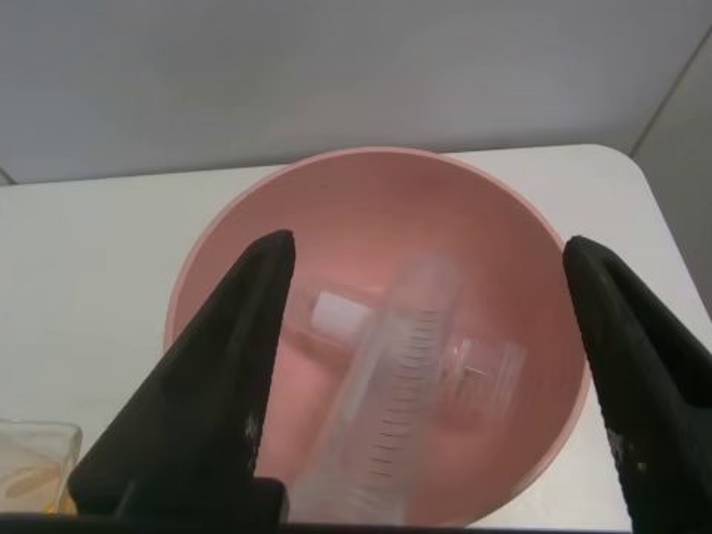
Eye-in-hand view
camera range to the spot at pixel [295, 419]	21.9cm
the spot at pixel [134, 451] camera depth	6.9cm
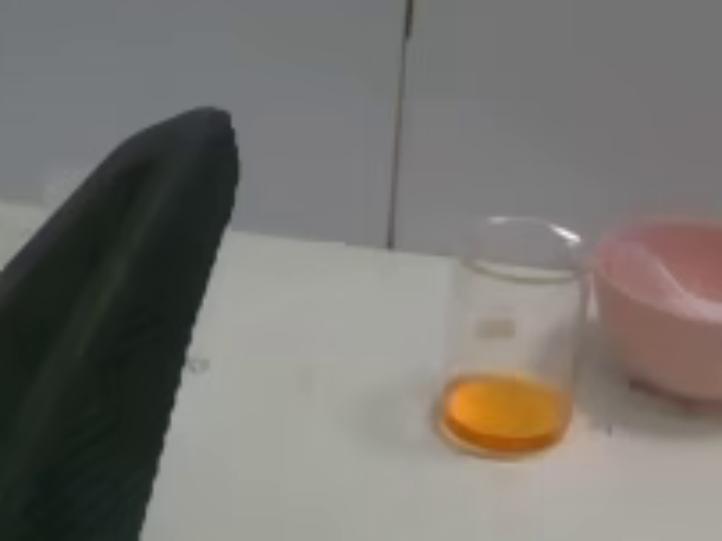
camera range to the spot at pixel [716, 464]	60.7cm
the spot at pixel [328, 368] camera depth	69.1cm
